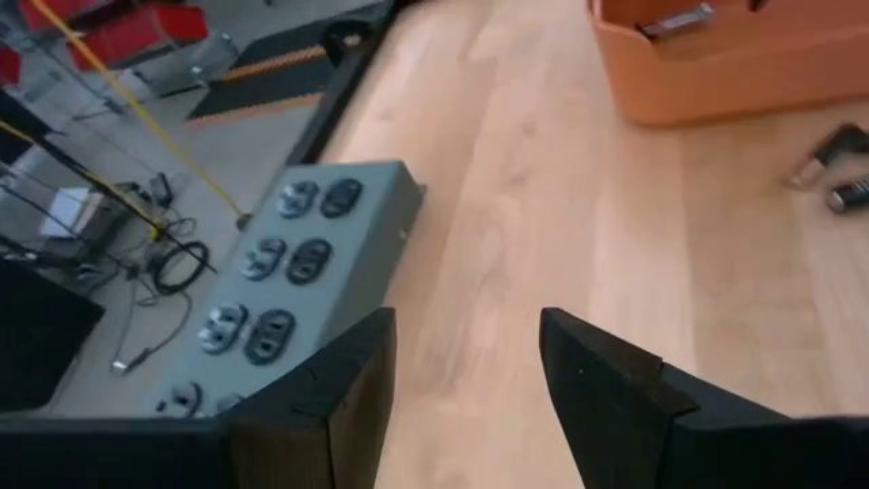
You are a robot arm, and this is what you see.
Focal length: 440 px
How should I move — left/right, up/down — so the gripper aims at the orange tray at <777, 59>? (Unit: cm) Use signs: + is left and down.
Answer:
(-15.4, -7.0)
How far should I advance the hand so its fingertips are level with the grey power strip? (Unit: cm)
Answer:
14.0
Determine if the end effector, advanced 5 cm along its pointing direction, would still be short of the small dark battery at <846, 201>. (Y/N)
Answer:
Y
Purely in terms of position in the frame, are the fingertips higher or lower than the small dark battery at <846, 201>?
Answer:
lower
